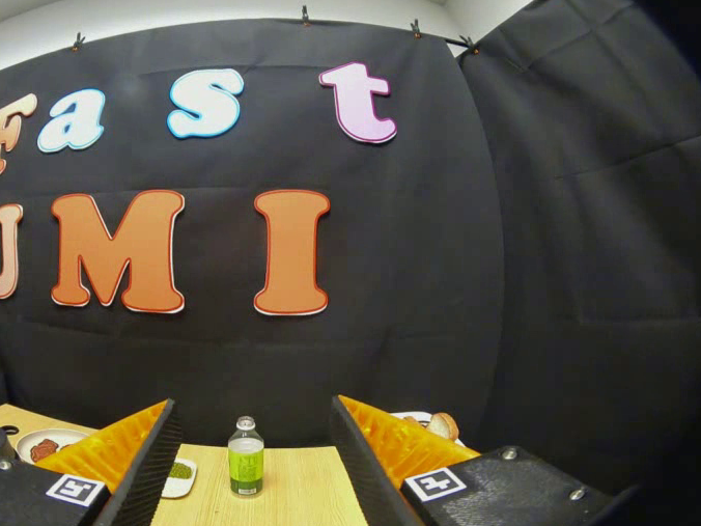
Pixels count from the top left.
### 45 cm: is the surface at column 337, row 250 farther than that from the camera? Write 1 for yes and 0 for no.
1

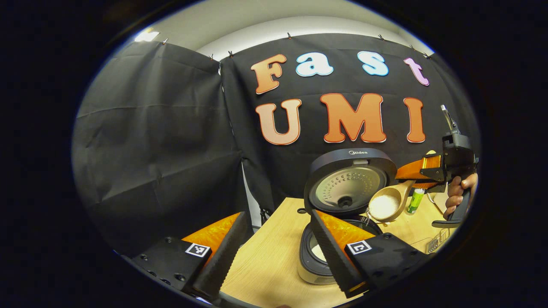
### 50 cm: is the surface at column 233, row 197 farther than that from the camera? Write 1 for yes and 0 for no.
1

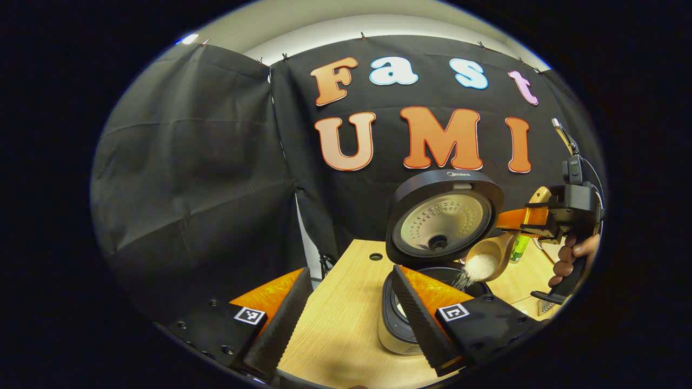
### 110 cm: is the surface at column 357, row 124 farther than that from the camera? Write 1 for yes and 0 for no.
0

